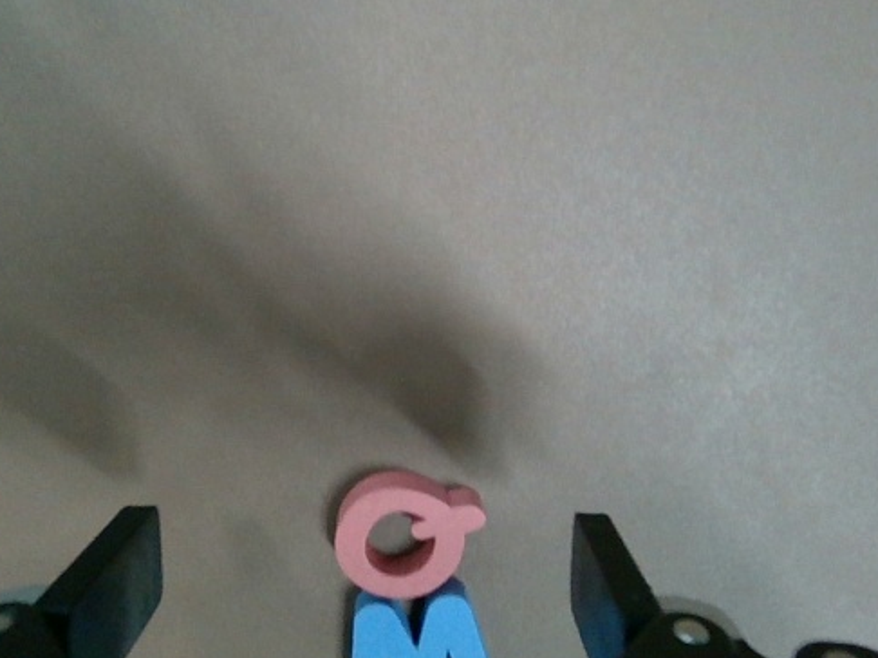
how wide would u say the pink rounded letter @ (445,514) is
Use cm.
Roughly 3.3 cm.

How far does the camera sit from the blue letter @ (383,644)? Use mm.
Roughly 184 mm.

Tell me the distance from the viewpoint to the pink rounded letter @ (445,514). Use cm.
Roughly 17.4 cm.

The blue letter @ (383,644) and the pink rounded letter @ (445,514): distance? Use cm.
Roughly 4.2 cm.

